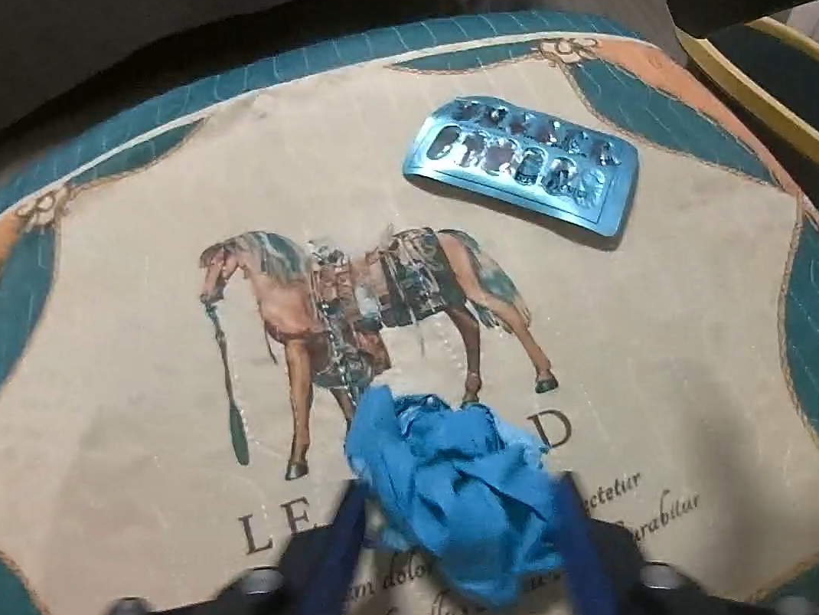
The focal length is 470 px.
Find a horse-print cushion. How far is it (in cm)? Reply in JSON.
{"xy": [155, 249], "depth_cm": 17.3}
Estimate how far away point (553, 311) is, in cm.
16.8
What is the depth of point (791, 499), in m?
0.135
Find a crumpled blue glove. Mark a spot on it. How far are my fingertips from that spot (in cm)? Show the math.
Where the fingertips would meet: pixel (462, 495), depth ≈ 13.1 cm
Crumpled blue glove: pixel (462, 494), depth ≈ 10.7 cm
Ahead = object depth - fingertip depth = 10.7 - 13.1 = -2.4 cm
Right of the fingertips ≈ 0.0 cm
Down from the fingertips ≈ -0.7 cm
Straight-line distance = √(ahead² + right² + down²) = √((-2.4)² + 0.0² + (-0.7)²) = 2.5 cm
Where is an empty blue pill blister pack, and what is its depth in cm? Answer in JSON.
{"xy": [522, 168], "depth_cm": 18.6}
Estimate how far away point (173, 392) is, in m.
0.148
